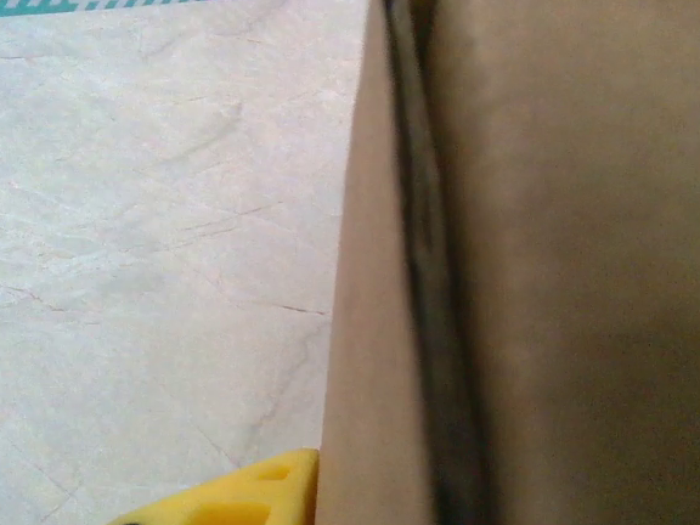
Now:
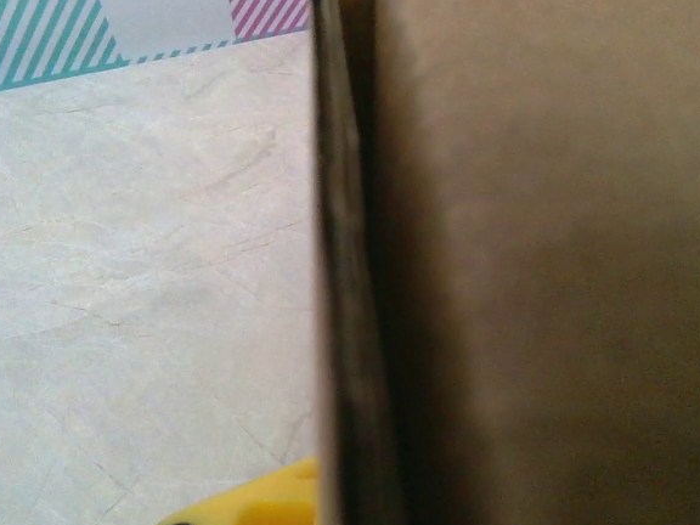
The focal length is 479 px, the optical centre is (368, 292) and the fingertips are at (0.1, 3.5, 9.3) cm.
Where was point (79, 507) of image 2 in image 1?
[13, 513]
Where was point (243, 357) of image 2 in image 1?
[201, 353]
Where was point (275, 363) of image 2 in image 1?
[235, 361]
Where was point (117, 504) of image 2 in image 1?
[57, 510]
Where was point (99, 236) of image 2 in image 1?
[40, 207]
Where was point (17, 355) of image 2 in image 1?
out of view
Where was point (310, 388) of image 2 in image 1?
[273, 388]
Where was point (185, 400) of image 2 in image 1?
[136, 397]
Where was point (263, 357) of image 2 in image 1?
[222, 353]
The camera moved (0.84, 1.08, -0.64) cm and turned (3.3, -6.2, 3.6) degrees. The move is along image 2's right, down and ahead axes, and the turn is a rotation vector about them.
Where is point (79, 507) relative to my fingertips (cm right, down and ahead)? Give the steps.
Match in image 1: (13, 513)
Lens distortion: small
With the camera's turn undone = (13, 513) rotated by (-3.3, 6.2, -3.6) degrees = (93, 550)
Parallax in y = 550 - 507 = 43 px
Pixels from centre = 550 - 292 = 258 px
Depth = (focal length * move down - pixels from centre * move ahead) / parallax = (479 * 1.08 - 258 * (-0.64)) / 43 = (517.32 - (-165.12)) / 43 = 682.44 / 43 = 15.9 cm
Right of the camera ≈ -9.7 cm
Down from the camera ≈ 7.3 cm
From the fingertips = (right, down, depth) - fingertips = (-9.7, 7.3, 15.9) - (0.1, 3.5, 9.3) = (-9.8, 3.8, 6.6) cm
Between the fingers? no
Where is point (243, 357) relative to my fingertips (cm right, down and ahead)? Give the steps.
Match in image 1: (201, 353)
Lens distortion: small
With the camera's turn undone = (201, 353) rotated by (-3.3, 6.2, -3.6) degrees = (261, 388)
Parallax in y = 388 - 357 = 31 px
Pixels from centre = 388 - 292 = 96 px
Depth = (focal length * move down - pixels from centre * move ahead) / parallax = (479 * 1.08 - 96 * (-0.64)) / 31 = (517.32 - (-61.44)) / 31 = 578.76 / 31 = 18.7 cm
Right of the camera = (x - centre x) * depth / focal length = (243 - 368) * 18.7 / 479 = -4.9 cm
Down from the camera = (y - centre y) * depth / focal length = (357 - 292) * 18.7 / 479 = 2.5 cm
From the fingertips = (right, down, depth) - fingertips = (-4.9, 2.5, 18.7) - (0.1, 3.5, 9.3) = (-5.0, -1.0, 9.4) cm
Between the fingers? no
